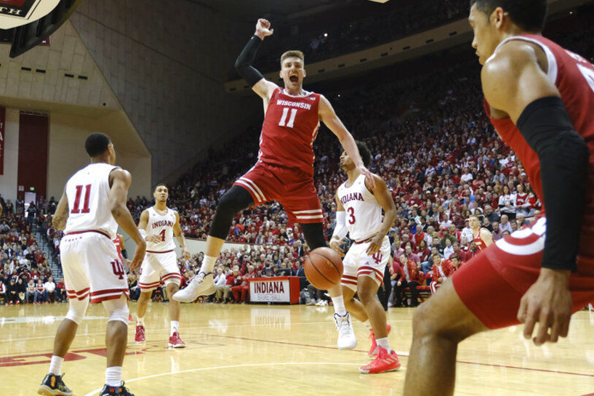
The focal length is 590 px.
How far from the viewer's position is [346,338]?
18.8ft

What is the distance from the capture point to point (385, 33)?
1100 inches

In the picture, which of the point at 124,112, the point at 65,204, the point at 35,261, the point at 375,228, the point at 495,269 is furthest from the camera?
the point at 124,112

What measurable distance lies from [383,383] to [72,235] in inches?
112

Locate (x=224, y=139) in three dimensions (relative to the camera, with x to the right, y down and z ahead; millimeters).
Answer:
(-4215, -3372, 33980)

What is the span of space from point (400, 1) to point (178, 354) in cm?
2569

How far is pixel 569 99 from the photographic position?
189 centimetres

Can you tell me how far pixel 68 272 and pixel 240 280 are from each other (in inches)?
567

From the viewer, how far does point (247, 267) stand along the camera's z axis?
63.2 feet

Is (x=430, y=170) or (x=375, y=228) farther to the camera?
(x=430, y=170)

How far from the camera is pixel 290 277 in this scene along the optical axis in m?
17.2

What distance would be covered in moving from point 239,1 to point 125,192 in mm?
28772

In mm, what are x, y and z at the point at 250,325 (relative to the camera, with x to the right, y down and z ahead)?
(-879, 2413, 11122)

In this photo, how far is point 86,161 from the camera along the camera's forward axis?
32.5 meters

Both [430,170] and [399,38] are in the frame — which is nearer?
[430,170]

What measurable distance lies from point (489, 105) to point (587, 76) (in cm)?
32

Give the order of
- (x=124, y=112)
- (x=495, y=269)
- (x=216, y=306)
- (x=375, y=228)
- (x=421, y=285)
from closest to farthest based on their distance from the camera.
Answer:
(x=495, y=269)
(x=375, y=228)
(x=421, y=285)
(x=216, y=306)
(x=124, y=112)

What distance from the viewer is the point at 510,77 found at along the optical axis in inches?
73.6

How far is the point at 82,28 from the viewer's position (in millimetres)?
26383

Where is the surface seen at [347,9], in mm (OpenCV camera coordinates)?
(2650, -9957, 31029)

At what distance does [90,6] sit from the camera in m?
26.7

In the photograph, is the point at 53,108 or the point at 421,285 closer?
the point at 421,285

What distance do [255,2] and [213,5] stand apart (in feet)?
7.79
